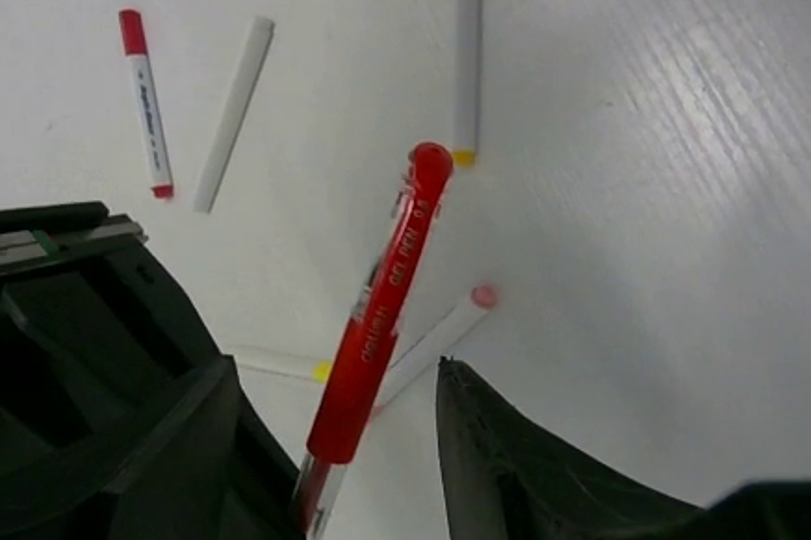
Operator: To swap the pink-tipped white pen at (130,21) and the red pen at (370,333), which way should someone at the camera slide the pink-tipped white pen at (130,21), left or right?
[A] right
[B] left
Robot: [A] right
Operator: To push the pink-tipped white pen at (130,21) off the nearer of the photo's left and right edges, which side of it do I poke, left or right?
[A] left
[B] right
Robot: [B] right
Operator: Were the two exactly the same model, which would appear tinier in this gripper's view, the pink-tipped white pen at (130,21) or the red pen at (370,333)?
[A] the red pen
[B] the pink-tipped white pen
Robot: [B] the pink-tipped white pen
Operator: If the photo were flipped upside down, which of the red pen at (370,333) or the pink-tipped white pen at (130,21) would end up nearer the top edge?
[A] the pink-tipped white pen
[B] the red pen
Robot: [B] the red pen
